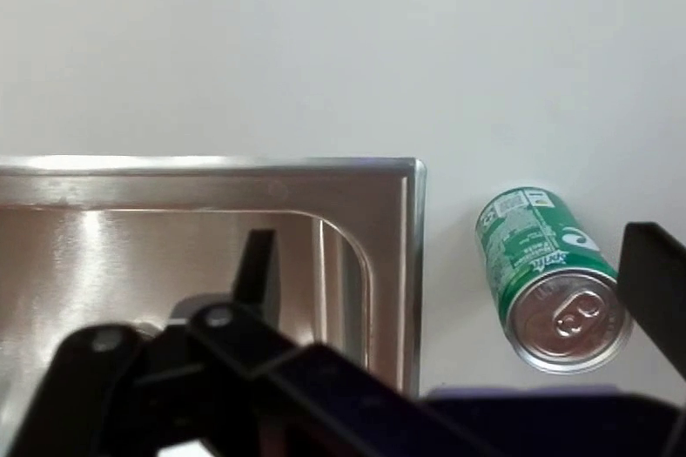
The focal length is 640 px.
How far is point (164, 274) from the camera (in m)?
0.525
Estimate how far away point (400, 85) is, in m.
0.354
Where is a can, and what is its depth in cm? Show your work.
Pixel: (550, 272)
Edge pixels: (493, 298), (606, 261)
Size in the image = √((606 − 493)² + (298 − 261)²) = 119 px
True size ≈ 5.2 cm
Distance = focal length × true size / size in the image = 640 × 5.2 / 119 = 28.0 cm
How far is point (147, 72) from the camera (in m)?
0.363
